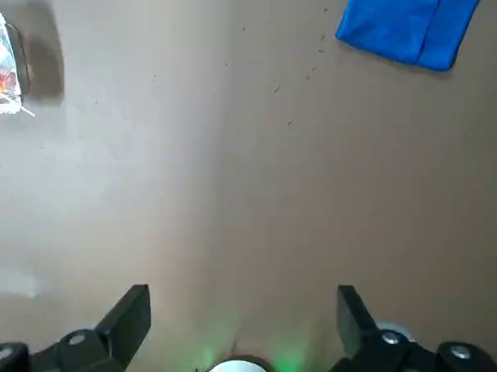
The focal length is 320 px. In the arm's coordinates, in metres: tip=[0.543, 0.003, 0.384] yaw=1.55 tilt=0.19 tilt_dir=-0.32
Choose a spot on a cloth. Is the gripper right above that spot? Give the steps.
Cloth: at (406, 20)
Going straight down, the gripper lands at: (271, 143)
Gap right in the image ≈ 0.188 m
Gap up in the image ≈ 0.177 m
Image right, in the arm's axes = (cos(yaw), sin(yaw)) = (cos(1.55), sin(1.55)) = (0.021, 1.000)
Image up, in the arm's axes = (-sin(yaw), cos(yaw)) = (-1.000, 0.021)
Move = gap right · image right + gap up · image up = 0.188 · (0.021, 1.000) + 0.177 · (-1.000, 0.021) = (-0.173, 0.192) m
New position = tip + move = (0.543, 0.003) + (-0.173, 0.192) = (0.370, 0.195) m
Length of the move = √((-0.173)² + 0.192²) = 0.258 m
Lined up (within 0.02 m)? 0.258 ≥ 0.02, so no
